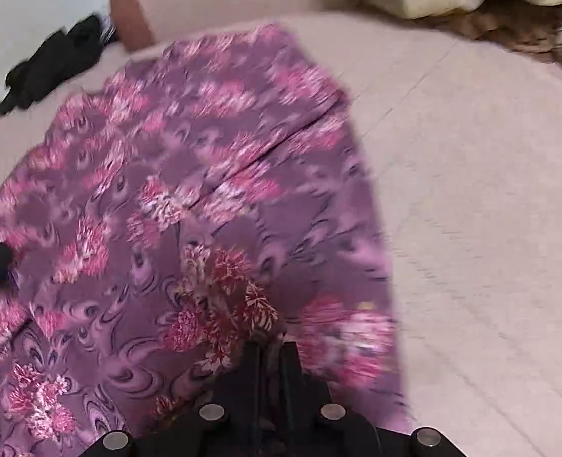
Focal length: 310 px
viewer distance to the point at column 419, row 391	13.5 centimetres
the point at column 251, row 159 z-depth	22.0 centimetres
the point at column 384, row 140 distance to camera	22.8 centimetres
